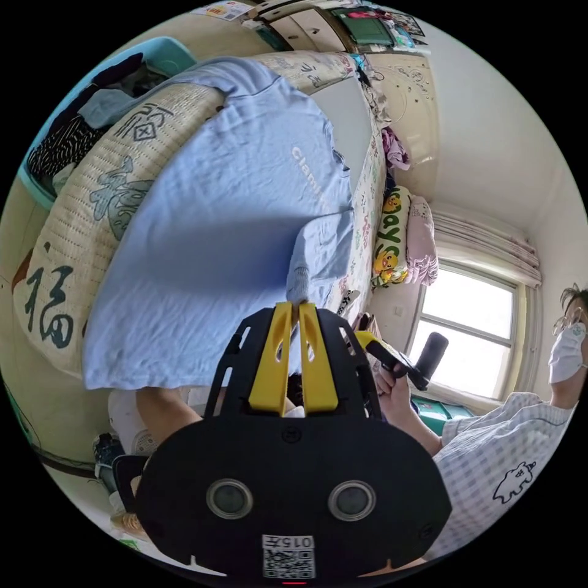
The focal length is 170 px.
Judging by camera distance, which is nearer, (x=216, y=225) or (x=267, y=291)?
(x=216, y=225)

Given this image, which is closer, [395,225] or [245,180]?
[245,180]

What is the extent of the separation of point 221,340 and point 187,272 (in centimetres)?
13.4

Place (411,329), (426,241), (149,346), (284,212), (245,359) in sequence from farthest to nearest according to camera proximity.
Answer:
(411,329) > (426,241) > (284,212) > (149,346) > (245,359)

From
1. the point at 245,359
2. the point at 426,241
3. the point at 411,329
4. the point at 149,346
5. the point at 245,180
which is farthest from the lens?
the point at 411,329

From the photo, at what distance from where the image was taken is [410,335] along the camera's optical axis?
163.5 centimetres

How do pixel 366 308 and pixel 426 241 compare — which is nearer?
pixel 426 241

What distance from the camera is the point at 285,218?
0.320 m

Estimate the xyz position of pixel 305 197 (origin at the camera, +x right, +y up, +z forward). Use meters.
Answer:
(0.022, 0.242, 0.370)

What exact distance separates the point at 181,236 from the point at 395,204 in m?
1.855

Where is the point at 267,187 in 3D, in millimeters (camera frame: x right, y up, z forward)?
(-49, 196, 264)

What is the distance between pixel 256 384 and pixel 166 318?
0.603 ft

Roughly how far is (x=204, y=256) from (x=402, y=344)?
2007mm

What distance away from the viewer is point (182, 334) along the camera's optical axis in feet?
0.673

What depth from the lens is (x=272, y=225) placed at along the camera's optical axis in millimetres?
291

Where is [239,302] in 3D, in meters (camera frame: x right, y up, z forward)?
(-0.094, -0.006, 0.275)

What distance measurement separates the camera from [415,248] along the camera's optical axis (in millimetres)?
1206

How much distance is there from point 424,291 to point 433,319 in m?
0.368

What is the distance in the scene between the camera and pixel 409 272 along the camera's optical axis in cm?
138.2

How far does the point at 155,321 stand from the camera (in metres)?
0.167

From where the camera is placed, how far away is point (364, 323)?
115.9 cm

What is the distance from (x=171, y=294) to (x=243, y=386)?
177mm

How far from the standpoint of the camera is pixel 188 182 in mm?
152
